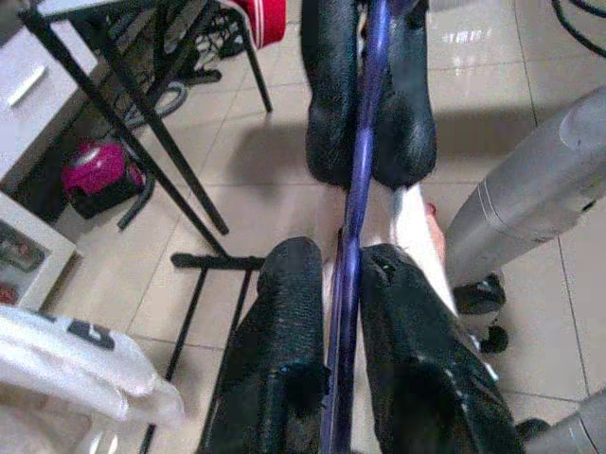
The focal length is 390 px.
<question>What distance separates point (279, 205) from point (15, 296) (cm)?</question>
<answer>About 80.2 cm</answer>
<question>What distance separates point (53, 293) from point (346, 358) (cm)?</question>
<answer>About 137.5 cm</answer>
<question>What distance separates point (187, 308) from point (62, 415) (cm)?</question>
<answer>About 59.3 cm</answer>
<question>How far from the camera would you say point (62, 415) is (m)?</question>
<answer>About 0.475 m</answer>
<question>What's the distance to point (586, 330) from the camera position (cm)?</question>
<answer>About 81.2 cm</answer>
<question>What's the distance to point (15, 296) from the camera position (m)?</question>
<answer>About 1.090 m</answer>
